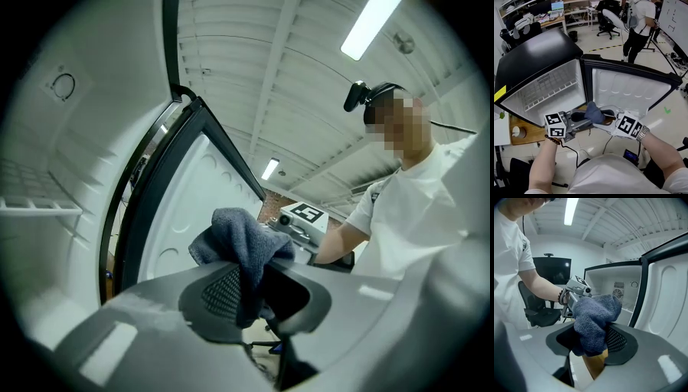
From where the camera is, is the spot at pixel 356,192 the more distant one compared to the cloth seen at 241,246? Reply YES or NO.
YES
Which is closer: the spot at pixel 185,216, the spot at pixel 336,222?
the spot at pixel 185,216
Say how far the cloth seen at 241,246 is from the spot at pixel 336,222.
4.40 m
Please tell me the depth of the spot at pixel 335,213 as seen from the camera.
3.36 m
Which of these two is further from the camera: the spot at pixel 302,151, the spot at pixel 291,167?
the spot at pixel 291,167
Tell me the distance from the viewpoint to the spot at pixel 350,184.
2.28 m
